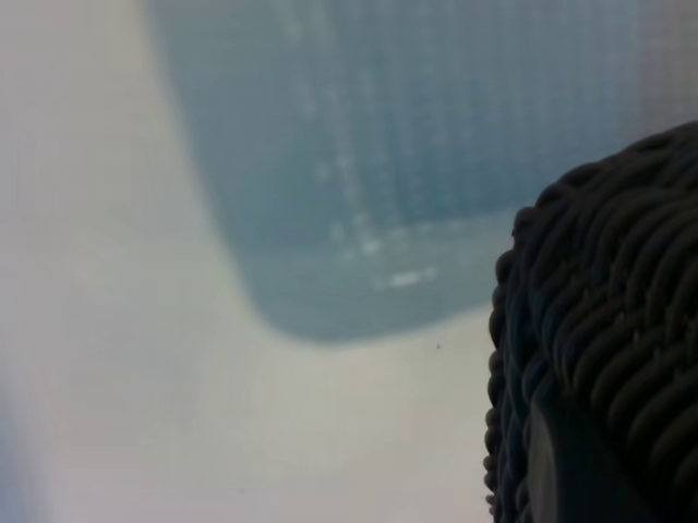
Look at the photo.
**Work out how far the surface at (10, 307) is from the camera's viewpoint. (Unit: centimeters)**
Around 23.0 cm

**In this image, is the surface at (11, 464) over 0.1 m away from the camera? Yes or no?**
Yes

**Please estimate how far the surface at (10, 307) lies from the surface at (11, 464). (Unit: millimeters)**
Around 82 mm

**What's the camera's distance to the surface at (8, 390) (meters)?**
Around 0.245 m

